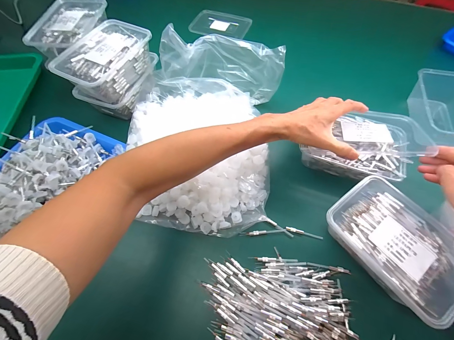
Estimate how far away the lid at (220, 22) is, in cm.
63.8
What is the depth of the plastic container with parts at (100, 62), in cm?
43.3
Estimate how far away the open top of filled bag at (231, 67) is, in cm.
44.2
